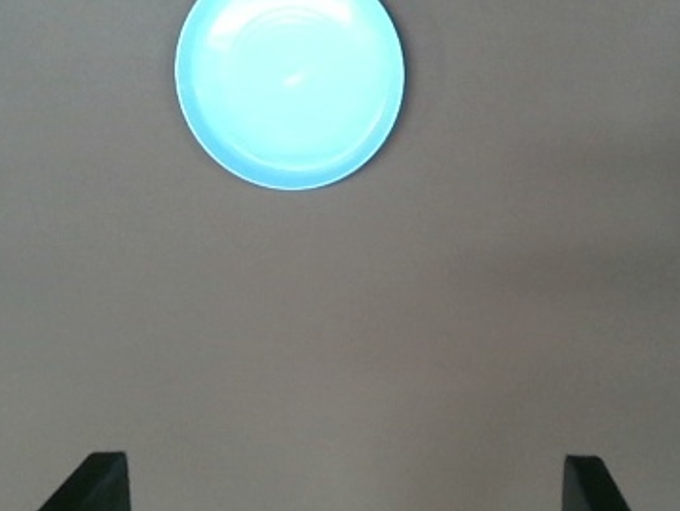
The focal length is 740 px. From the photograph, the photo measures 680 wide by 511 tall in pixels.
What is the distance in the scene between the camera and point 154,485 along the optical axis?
0.719m

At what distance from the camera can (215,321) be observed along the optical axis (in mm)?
668

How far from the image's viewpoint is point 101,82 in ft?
2.047

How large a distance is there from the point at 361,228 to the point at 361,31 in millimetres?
164

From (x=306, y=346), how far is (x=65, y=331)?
0.725ft

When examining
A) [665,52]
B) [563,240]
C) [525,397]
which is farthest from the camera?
[525,397]

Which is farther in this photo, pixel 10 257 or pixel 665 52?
pixel 10 257

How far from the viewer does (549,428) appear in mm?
656

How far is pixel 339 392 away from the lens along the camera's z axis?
671 millimetres

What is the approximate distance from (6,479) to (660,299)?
0.630 m

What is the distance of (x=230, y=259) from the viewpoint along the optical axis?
2.136 ft

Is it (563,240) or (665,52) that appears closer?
(665,52)

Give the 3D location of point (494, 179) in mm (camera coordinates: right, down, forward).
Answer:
(129, -63, 604)

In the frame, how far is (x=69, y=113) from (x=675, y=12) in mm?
504

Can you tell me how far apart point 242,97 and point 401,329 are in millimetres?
240

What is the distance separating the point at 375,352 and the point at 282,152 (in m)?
0.193

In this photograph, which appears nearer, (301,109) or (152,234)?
(301,109)

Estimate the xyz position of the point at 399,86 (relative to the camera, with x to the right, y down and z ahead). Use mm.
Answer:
(48, -135, 581)

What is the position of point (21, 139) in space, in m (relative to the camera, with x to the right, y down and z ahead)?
(-0.272, -0.100, 0.646)

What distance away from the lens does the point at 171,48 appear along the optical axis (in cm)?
61.0

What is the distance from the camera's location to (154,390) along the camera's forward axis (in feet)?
2.273

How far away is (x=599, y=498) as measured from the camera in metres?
0.128

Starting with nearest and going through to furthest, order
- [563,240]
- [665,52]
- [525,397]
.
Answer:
1. [665,52]
2. [563,240]
3. [525,397]
